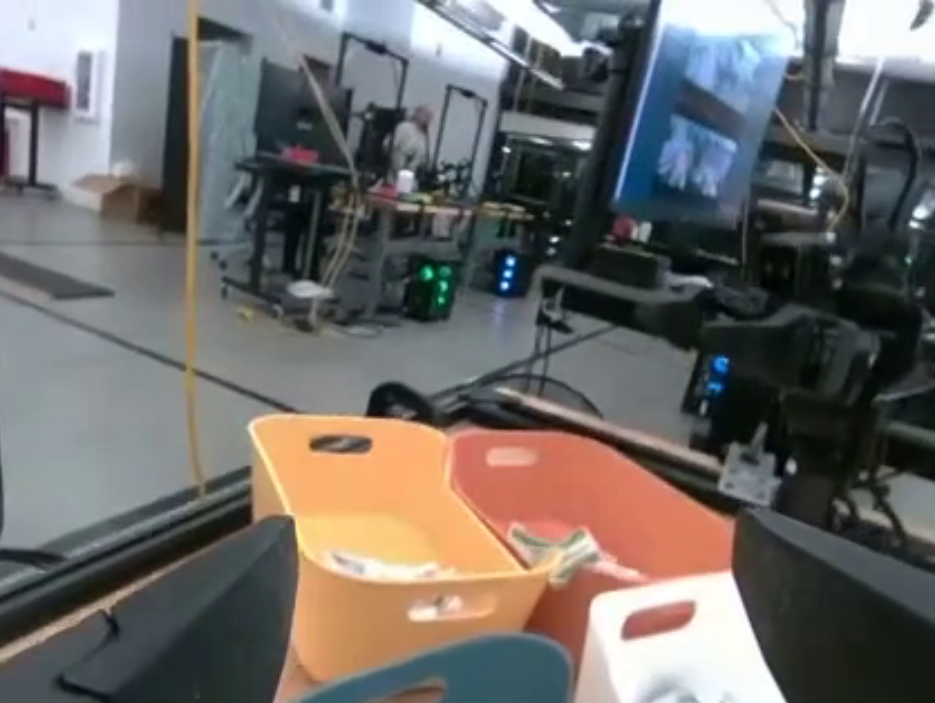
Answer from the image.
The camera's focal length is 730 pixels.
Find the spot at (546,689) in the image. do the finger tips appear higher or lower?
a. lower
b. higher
b.
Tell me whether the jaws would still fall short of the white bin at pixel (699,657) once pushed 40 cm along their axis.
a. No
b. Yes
a.
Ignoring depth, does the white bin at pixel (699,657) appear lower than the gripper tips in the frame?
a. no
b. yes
b.
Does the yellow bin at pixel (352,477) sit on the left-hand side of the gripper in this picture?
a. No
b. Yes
b.
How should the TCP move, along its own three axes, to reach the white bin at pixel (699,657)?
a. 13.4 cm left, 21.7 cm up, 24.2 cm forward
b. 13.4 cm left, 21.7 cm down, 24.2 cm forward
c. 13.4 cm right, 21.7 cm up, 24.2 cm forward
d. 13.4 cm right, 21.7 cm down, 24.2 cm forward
d.
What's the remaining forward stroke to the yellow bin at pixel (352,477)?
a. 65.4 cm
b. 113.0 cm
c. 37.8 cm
c.
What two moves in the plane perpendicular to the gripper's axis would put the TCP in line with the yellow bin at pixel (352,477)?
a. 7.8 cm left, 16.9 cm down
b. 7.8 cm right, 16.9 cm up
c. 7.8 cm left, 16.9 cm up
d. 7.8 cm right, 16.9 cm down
a.
